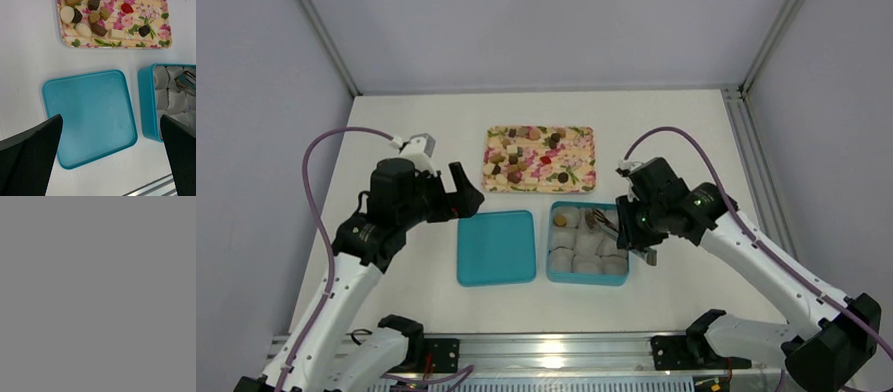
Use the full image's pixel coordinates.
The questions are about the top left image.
Which direction, left or right, aligns the end effector with the teal lid at (90, 114)?
=> left
remaining gripper advance to the teal lid at (90, 114)? (Unit: m)
=> 0.118
